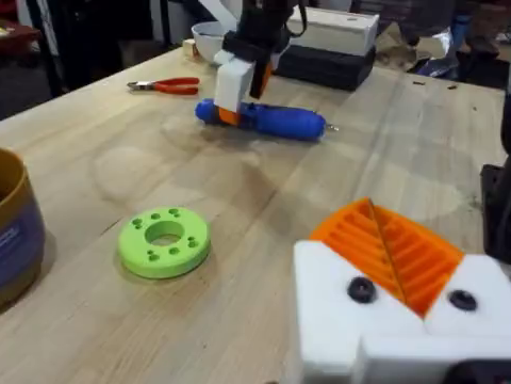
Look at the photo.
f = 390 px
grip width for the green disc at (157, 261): 8.6 centimetres
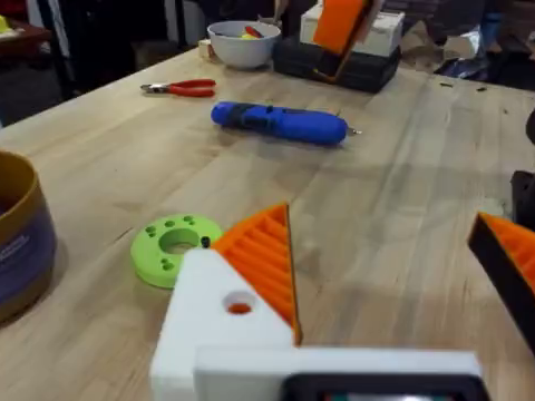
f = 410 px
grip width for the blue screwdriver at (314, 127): 4.2 centimetres
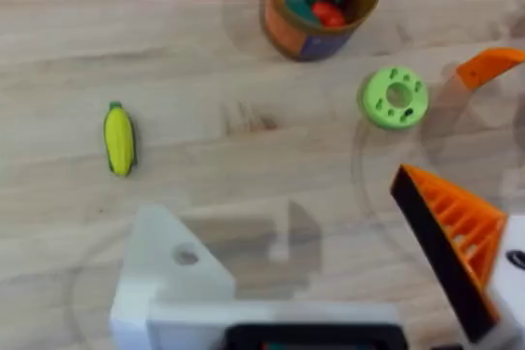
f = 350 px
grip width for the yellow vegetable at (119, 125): 3.7 centimetres
